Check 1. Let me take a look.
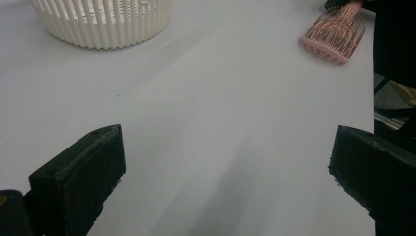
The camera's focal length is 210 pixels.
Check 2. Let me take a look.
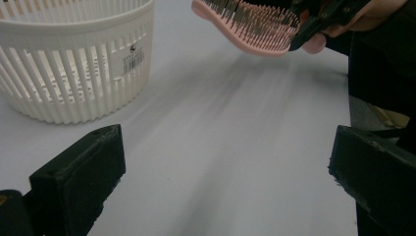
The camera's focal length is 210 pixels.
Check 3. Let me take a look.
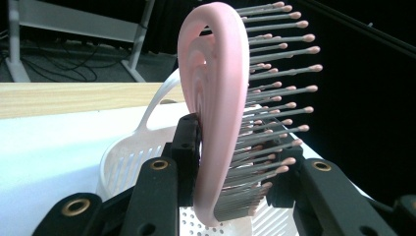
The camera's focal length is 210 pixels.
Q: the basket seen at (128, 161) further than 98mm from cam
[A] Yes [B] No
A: A
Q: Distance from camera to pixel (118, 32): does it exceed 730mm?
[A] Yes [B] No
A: A
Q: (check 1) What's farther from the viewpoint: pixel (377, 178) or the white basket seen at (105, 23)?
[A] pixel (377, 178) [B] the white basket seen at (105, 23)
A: B
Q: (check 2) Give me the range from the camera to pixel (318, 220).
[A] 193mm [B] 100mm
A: A
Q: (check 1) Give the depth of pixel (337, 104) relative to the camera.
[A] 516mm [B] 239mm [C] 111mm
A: B
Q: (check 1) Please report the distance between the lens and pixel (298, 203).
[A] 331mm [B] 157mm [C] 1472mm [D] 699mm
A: B
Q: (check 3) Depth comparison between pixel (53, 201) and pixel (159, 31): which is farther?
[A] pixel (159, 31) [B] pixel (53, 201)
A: A
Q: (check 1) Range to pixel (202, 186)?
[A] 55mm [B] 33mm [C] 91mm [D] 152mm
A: D
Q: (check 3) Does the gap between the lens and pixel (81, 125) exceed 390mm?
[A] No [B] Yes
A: A
